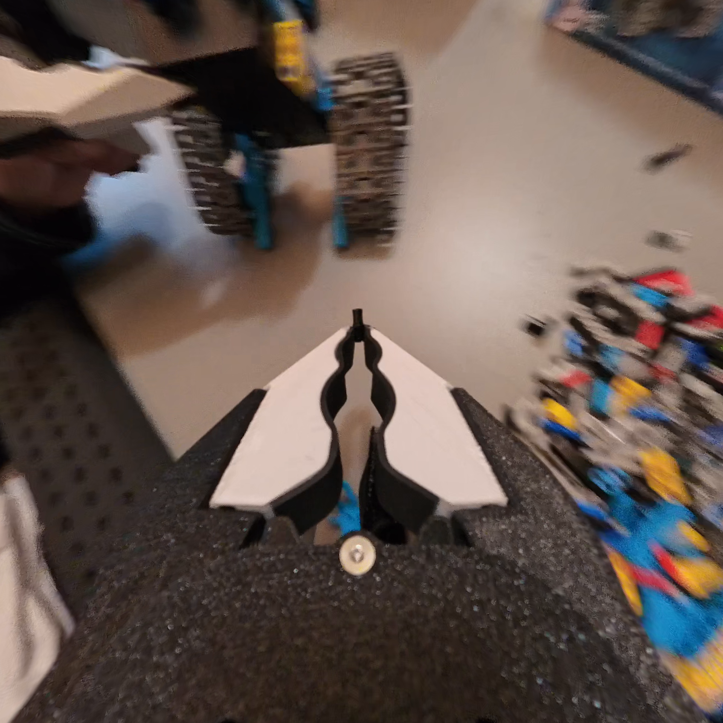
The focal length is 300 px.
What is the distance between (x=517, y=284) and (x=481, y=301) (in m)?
0.03

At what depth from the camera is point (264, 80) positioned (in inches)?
5.86

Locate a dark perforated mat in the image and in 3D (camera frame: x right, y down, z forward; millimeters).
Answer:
(58,391), at (-239, 24, 240)

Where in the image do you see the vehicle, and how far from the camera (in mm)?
(368, 144), 184 mm

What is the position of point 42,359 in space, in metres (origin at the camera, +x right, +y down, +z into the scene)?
(-0.265, -0.002, 0.252)

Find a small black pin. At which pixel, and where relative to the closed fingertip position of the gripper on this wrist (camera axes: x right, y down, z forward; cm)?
(357, 317), offset (-0.1, -0.7, 0.2)

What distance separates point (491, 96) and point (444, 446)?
306mm

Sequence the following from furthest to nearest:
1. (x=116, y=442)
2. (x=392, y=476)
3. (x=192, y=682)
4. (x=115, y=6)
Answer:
1. (x=116, y=442)
2. (x=115, y=6)
3. (x=392, y=476)
4. (x=192, y=682)

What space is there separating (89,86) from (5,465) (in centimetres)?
35.1

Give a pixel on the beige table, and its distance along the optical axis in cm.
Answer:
(489, 196), 22.7 cm

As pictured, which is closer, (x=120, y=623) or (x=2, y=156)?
(x=120, y=623)

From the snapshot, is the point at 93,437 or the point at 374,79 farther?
the point at 93,437

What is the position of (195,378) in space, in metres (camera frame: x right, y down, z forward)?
(-0.132, 0.013, 0.241)

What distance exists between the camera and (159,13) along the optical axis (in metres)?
0.13

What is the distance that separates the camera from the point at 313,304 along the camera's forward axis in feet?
0.77

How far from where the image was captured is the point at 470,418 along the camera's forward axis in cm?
8.4

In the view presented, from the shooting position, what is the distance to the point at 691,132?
205 millimetres

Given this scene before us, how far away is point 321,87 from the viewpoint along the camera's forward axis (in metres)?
0.18

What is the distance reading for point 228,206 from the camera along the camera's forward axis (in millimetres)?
224

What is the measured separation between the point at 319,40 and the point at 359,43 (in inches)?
1.83

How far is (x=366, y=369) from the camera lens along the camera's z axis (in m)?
0.21
